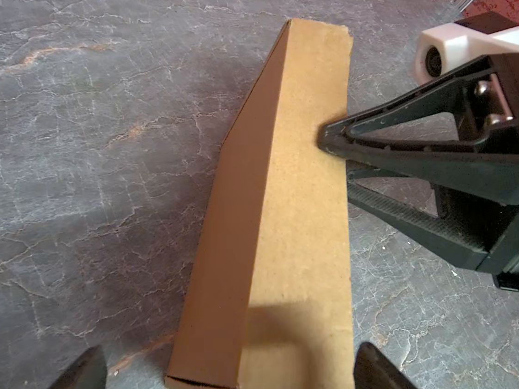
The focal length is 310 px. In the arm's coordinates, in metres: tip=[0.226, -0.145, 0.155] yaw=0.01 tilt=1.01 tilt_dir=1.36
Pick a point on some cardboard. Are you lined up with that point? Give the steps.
Cardboard: pixel (262, 352)
Where the gripper would land if lowered vertically: (156, 370)
Offset right in the picture ~ 0.018 m
Offset up in the picture ~ 0.004 m
Picture right, in the arm's axes = (cos(yaw), sin(yaw)) = (cos(0.01), sin(0.01)) = (1.000, 0.010)
Picture up, in the arm's axes = (-sin(yaw), cos(yaw)) = (-0.010, 1.000)
Move = offset right * picture right + offset up * picture up = 0.018 * (1.000, 0.010) + 0.004 * (-0.010, 1.000) = (0.018, 0.004) m
New position = tip + move = (0.226, -0.145) + (0.018, 0.004) = (0.244, -0.141) m
Distance to move = sqrt(0.018**2 + 0.004**2) = 0.018 m
Lined up (within 0.02 m)? 0.018 < 0.02, so yes
